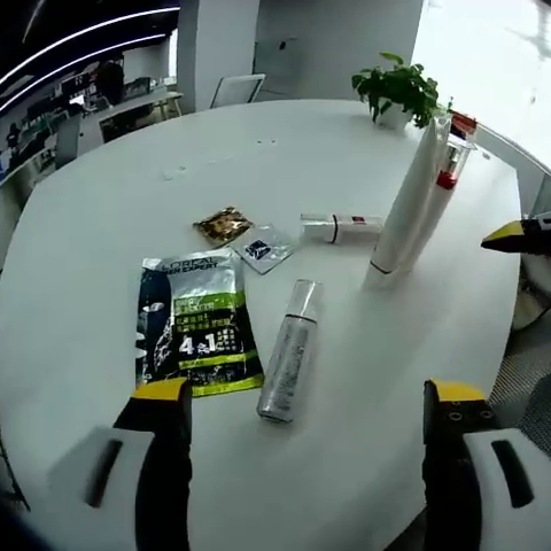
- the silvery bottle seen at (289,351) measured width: 3cm
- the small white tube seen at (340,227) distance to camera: 28cm
